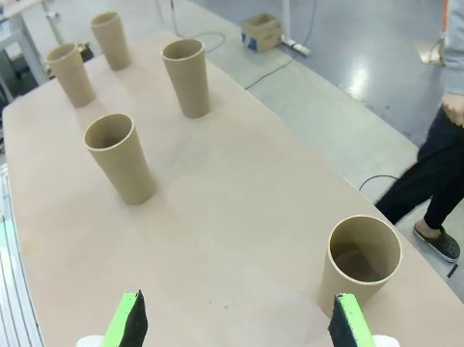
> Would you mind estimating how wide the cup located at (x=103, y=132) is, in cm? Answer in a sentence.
The cup located at (x=103, y=132) measures 7.1 centimeters across.
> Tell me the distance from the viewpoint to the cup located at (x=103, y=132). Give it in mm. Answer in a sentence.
The depth of the cup located at (x=103, y=132) is 570 millimeters.
